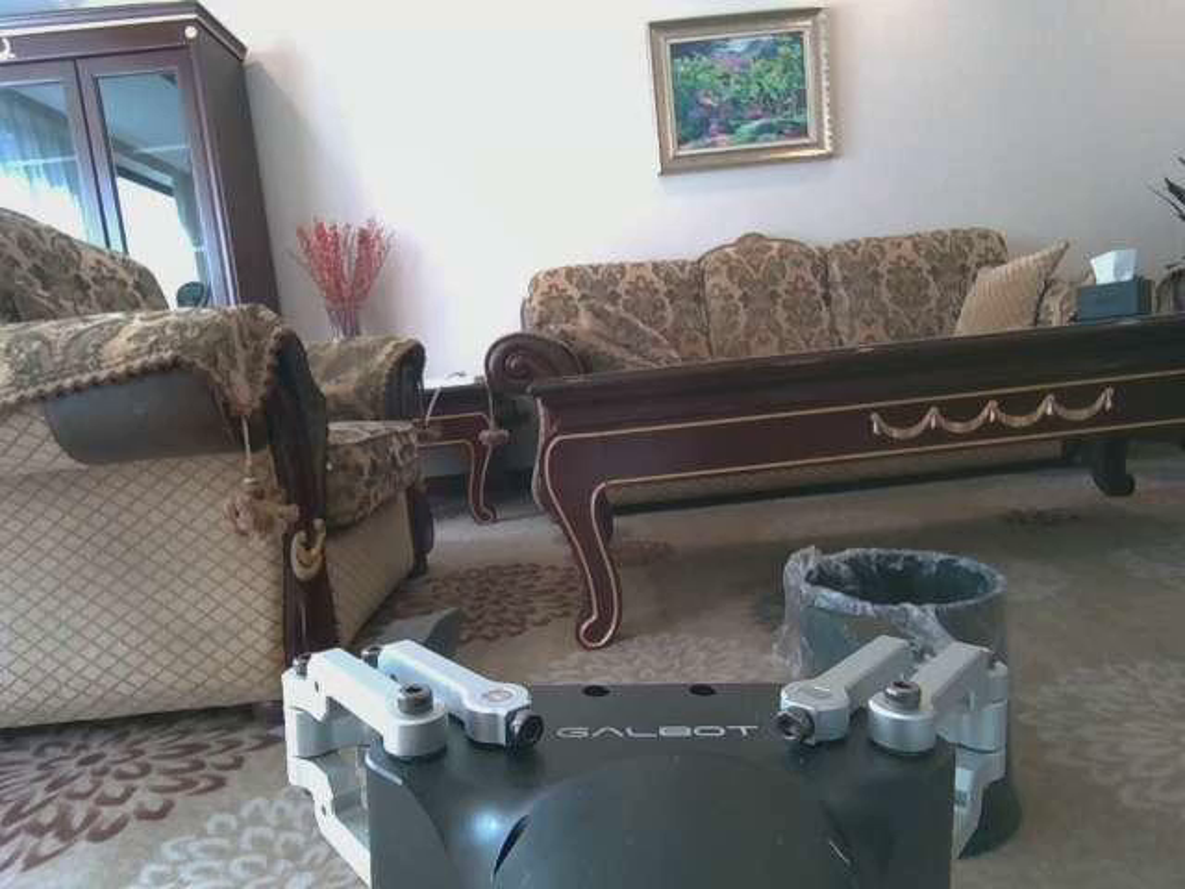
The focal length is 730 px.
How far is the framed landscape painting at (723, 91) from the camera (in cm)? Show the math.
Actual span ≈ 77.8 cm
Edge pixels: (654, 98), (829, 82)
Span in pixels = √((829 − 654)² + (98 − 82)²) = 176 px
Distance = focal length × actual span ÷ span in pixels = 730 × 77.8 ÷ 176 = 322.7 cm
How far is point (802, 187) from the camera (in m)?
3.288
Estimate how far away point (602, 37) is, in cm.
319.5
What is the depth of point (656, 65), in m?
3.201
